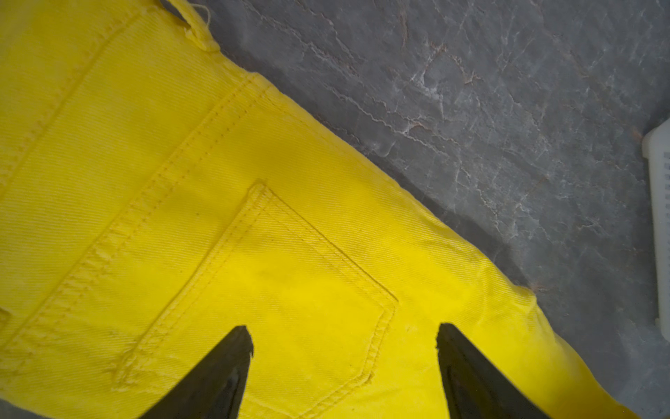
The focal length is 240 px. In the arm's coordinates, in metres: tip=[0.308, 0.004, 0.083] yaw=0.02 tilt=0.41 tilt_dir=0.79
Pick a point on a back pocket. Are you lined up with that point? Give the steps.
Back pocket: at (289, 290)
Going straight down, the gripper lands at: (311, 277)
Gap right in the image: about -0.013 m
Gap up in the image: about -0.008 m
Image right, in the arm's axes = (cos(yaw), sin(yaw)) = (cos(0.02), sin(0.02)) = (1.000, 0.020)
Image up, in the arm's axes = (-sin(yaw), cos(yaw)) = (-0.020, 1.000)
Move = gap right * image right + gap up * image up = -0.013 * (1.000, 0.020) + (-0.008) * (-0.020, 1.000) = (-0.013, -0.008) m
Goal = tip + move = (0.308, 0.004) + (-0.013, -0.008) = (0.295, -0.004) m
Distance to move = sqrt((-0.013)^2 + (-0.008)^2) = 0.015 m
Lined up (within 0.02 m)? 0.015 < 0.02, so yes
